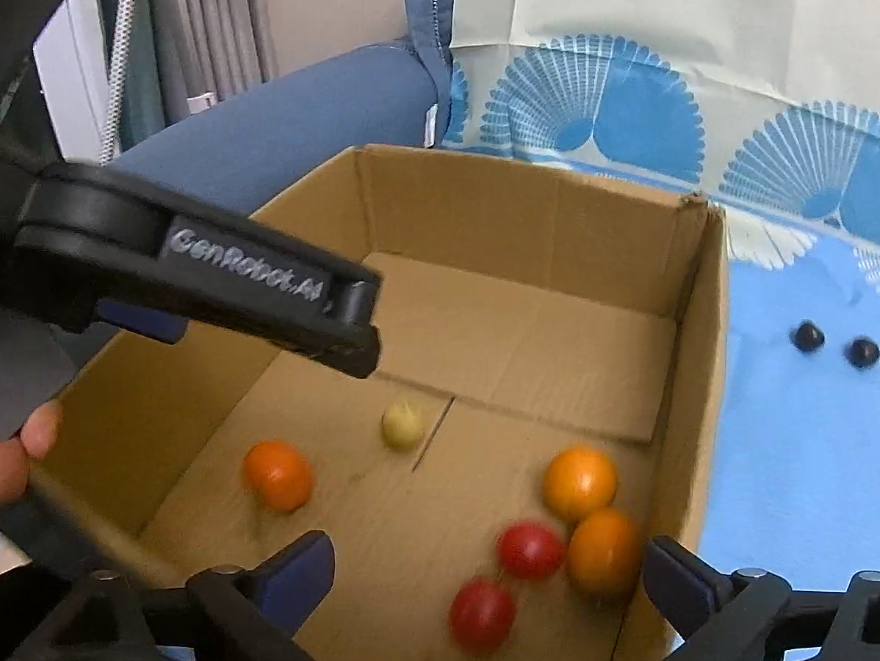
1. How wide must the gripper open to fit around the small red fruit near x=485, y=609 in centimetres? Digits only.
2.8
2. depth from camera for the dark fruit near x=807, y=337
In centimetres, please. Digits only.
40.3
